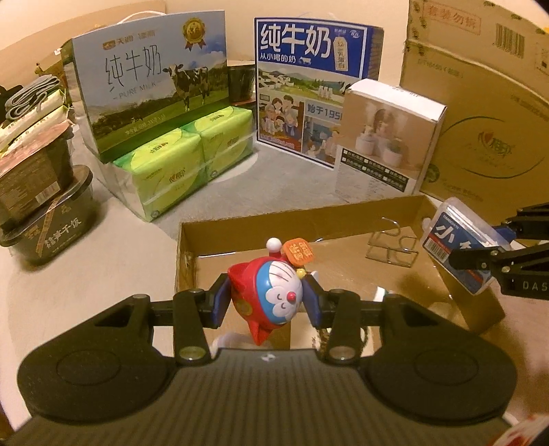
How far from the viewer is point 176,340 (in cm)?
6.6

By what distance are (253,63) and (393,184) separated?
36.8 cm

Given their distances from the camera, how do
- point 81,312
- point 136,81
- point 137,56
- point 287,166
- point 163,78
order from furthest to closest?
point 287,166
point 163,78
point 136,81
point 137,56
point 81,312

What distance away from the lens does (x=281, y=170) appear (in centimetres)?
47.7

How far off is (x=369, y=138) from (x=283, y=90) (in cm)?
21.2

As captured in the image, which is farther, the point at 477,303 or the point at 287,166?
the point at 287,166

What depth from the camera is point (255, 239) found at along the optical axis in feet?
1.046

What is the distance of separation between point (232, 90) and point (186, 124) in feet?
0.503

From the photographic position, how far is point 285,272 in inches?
5.40

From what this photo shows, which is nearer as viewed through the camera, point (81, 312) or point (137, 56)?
point (81, 312)

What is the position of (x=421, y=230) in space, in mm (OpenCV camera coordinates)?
(230, 18, 336)

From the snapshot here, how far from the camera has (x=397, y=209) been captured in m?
0.328

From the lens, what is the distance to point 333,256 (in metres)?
0.325

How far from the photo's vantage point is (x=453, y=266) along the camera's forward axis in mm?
177

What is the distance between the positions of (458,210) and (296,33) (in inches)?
14.85

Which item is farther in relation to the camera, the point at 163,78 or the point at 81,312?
the point at 163,78

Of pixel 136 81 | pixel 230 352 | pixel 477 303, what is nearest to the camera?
pixel 230 352

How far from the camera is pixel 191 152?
37.9 centimetres

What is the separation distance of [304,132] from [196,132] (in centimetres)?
20.8

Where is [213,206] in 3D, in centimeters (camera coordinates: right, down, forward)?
(-8.7, -1.9, 40.2)

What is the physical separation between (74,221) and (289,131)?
1.414ft

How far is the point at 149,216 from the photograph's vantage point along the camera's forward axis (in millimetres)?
364

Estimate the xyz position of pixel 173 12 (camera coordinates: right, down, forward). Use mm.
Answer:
(-607, -1315, 1155)
